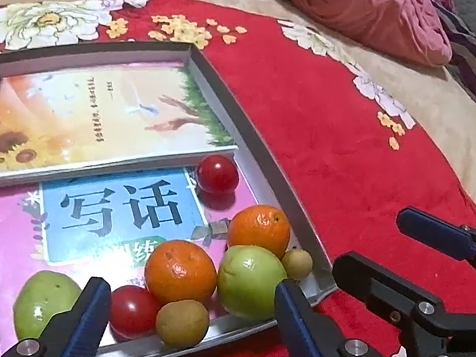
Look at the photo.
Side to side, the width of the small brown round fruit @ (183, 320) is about 2.6 centimeters.
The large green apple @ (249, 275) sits 16.7 centimeters from the camera.
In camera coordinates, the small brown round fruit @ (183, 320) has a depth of 15.0 centimeters.
